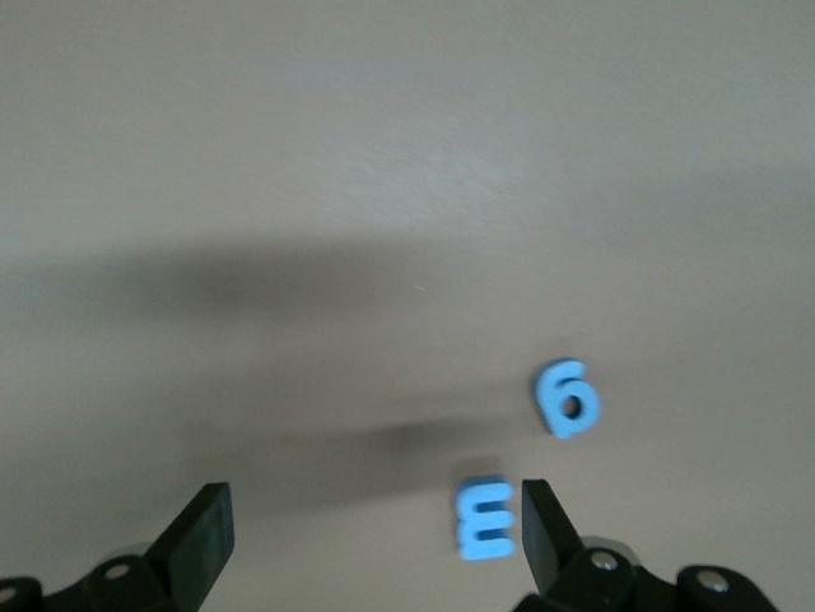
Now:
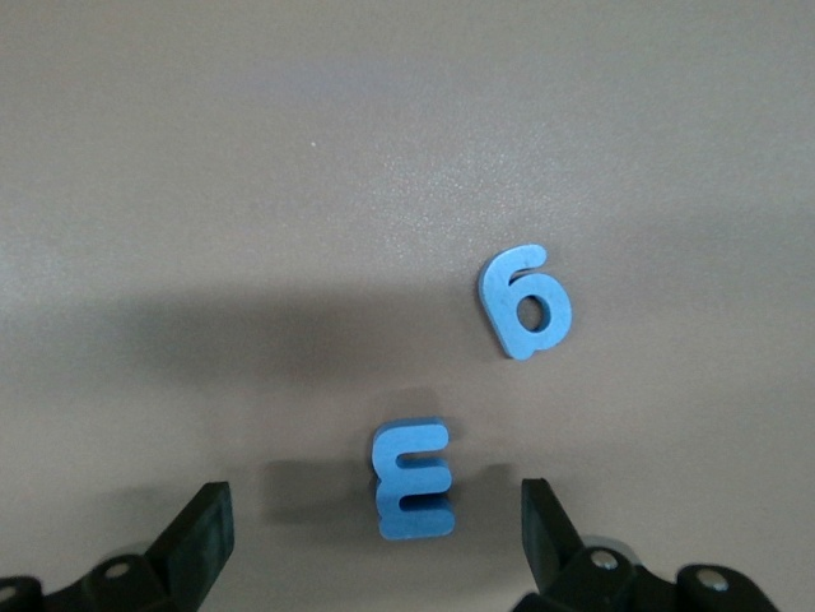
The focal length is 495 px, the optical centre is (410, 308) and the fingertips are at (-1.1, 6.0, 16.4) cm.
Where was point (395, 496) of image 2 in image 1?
[471, 531]
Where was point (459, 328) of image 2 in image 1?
[518, 414]
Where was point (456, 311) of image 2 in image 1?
[516, 401]
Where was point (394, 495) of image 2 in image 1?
[470, 530]
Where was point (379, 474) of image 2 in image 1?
[460, 516]
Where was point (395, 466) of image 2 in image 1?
[472, 511]
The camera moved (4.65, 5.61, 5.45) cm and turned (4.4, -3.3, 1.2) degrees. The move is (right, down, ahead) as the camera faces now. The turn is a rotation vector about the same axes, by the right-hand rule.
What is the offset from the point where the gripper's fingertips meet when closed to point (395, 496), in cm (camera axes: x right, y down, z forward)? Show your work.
Same point in image 1: (471, 531)
Lens distortion: small
With the camera's turn undone = (471, 531) rotated by (-4.4, 3.3, -1.2) degrees = (508, 579)
Parallax in x = 508 - 395 = 113 px
Pixels from centre = 508 - 410 = 98 px
Depth = (focal length * move right - pixels from centre * move ahead) / parallax = (495 * 4.65 - 98 * 5.45) / 113 = (2301.75 - 534.1) / 113 = 1767.65 / 113 = 15.6 cm
Right of the camera = (x - centre x) * depth / focal length = (395 - 410) * 15.6 / 495 = -0.5 cm
Down from the camera = (y - centre y) * depth / focal length = (496 - 308) * 15.6 / 495 = 5.9 cm
Offset = (right, down, depth) - fingertips = (-0.5, 5.9, 15.6) - (-1.1, 6.0, 16.4) = (0.6, -0.1, -0.8) cm
Between the fingers? yes
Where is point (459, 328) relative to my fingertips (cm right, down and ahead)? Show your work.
Same point in image 1: (518, 414)
Lens distortion: small
With the camera's turn undone = (518, 414) rotated by (-4.4, 3.3, -1.2) degrees = (553, 454)
Parallax in y = 454 - 328 = 126 px
Pixels from centre = 454 - 308 = 146 px
Depth = (focal length * move down - pixels from centre * move ahead) / parallax = (495 * 5.61 - 146 * 5.45) / 126 = (2776.95 - 795.7) / 126 = 1981.25 / 126 = 15.7 cm
Right of the camera = (x - centre x) * depth / focal length = (459 - 410) * 15.7 / 495 = 1.6 cm
Down from the camera = (y - centre y) * depth / focal length = (328 - 308) * 15.7 / 495 = 0.6 cm
Offset = (right, down, depth) - fingertips = (1.6, 0.6, 15.7) - (-1.1, 6.0, 16.4) = (2.7, -5.4, -0.7) cm
Between the fingers? no
